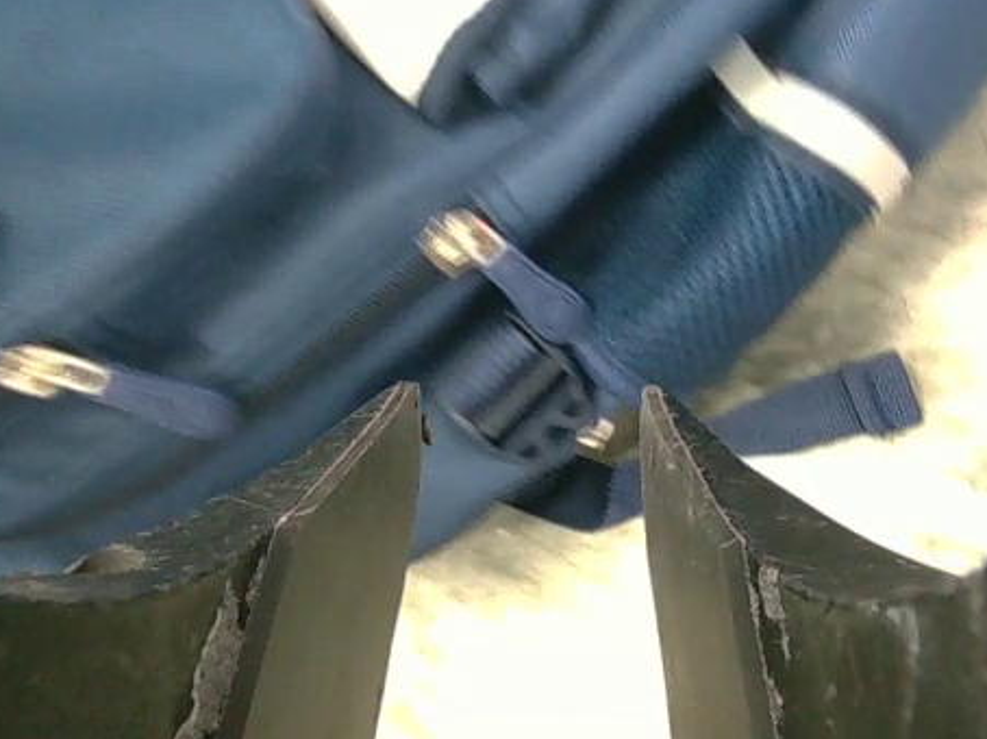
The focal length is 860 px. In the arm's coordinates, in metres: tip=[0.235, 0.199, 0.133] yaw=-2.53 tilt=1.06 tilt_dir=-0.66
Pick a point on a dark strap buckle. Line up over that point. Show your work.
Dark strap buckle: pixel (538, 396)
Where the gripper would land: (731, 403)
Gap right in the image ≈ -0.026 m
Gap up in the image ≈ 0.003 m
Image right, in the arm's axes = (cos(yaw), sin(yaw)) = (cos(-2.53), sin(-2.53)) = (-0.819, -0.574)
Image up, in the arm's axes = (-sin(yaw), cos(yaw)) = (0.574, -0.819)
Move = gap right × image right + gap up × image up = -0.026 × (-0.819, -0.574) + 0.003 × (0.574, -0.819) = (0.023, 0.012) m
Target = tip + move = (0.235, 0.199) + (0.023, 0.012) = (0.258, 0.211) m
Distance to move = √(0.023² + 0.012²) = 0.026 m
Lined up already (within 0.02 m)? 0.026 ≥ 0.02, so no
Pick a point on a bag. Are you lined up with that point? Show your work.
Bag: pixel (131, 70)
Where the gripper would land: (731, 403)
Gap right in the image ≈ -0.107 m
Gap up in the image ≈ 0.080 m
Image right, in the arm's axes = (cos(yaw), sin(yaw)) = (cos(-2.53), sin(-2.53)) = (-0.819, -0.574)
Image up, in the arm's axes = (-sin(yaw), cos(yaw)) = (0.574, -0.819)
Move = gap right × image right + gap up × image up = -0.107 × (-0.819, -0.574) + 0.080 × (0.574, -0.819) = (0.134, -0.004) m
Target = tip + move = (0.235, 0.199) + (0.134, -0.004) = (0.369, 0.195) m
Distance to move = √(0.134² + (-0.004)²) = 0.134 m
Lined up (within 0.02 m)? 0.134 ≥ 0.02, so no
